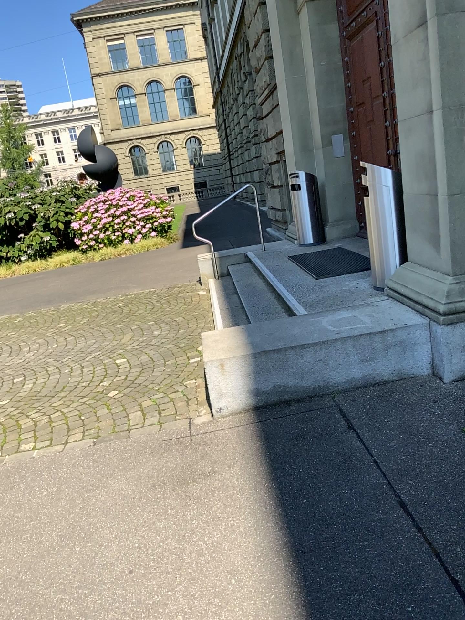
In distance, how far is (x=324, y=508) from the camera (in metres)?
2.33

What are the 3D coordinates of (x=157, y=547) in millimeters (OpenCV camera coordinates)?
(-326, 1075, 2285)

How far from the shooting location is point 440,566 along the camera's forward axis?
1.91m

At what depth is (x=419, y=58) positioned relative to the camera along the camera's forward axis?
10.7ft

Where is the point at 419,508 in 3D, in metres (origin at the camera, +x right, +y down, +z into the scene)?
(0.80, 0.88, 2.22)

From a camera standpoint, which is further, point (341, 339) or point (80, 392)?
point (80, 392)

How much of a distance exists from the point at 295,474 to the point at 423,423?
81 cm

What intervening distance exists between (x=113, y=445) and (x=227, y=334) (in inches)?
40.5

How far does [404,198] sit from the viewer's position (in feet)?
12.3

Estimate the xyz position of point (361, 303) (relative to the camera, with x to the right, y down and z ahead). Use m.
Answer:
(0.99, 0.00, 3.97)

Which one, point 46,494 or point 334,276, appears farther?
point 334,276

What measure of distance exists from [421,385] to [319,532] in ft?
4.82

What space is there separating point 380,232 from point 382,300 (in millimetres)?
559

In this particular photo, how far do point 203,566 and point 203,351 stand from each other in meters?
1.53

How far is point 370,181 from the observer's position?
401cm

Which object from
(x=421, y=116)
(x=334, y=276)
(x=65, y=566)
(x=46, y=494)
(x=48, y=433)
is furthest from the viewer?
(x=334, y=276)

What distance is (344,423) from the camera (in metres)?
3.00

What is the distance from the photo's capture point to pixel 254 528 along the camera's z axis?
7.52 ft

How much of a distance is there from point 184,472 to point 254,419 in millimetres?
626

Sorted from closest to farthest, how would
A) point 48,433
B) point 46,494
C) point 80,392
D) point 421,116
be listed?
point 46,494 < point 421,116 < point 48,433 < point 80,392

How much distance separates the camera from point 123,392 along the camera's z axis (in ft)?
13.6

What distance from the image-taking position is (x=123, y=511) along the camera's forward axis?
2.58m

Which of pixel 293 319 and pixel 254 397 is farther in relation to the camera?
pixel 293 319
